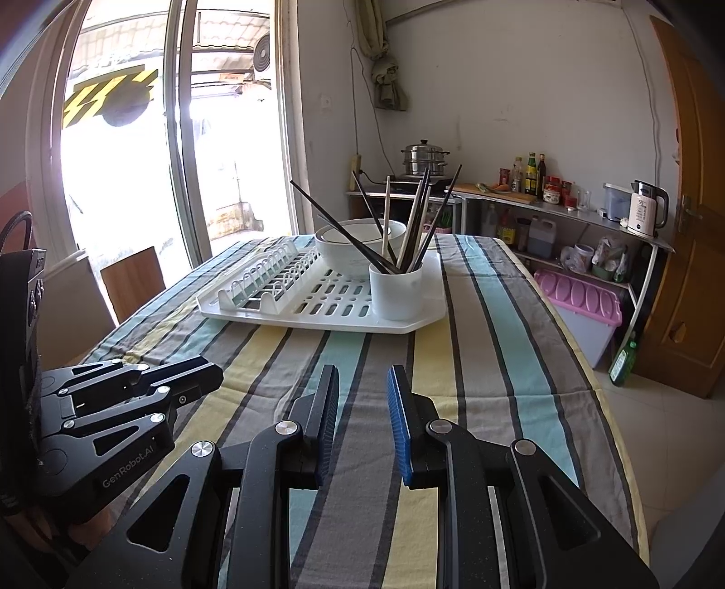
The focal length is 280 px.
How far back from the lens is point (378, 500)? 0.16 metres
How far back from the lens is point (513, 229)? 1.39 metres
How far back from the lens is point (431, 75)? 1.35 metres
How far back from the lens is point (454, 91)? 1.33 metres
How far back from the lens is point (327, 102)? 1.30 metres
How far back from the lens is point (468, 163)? 1.52 metres
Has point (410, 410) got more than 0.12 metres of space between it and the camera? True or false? false
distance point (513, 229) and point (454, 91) 0.98 metres
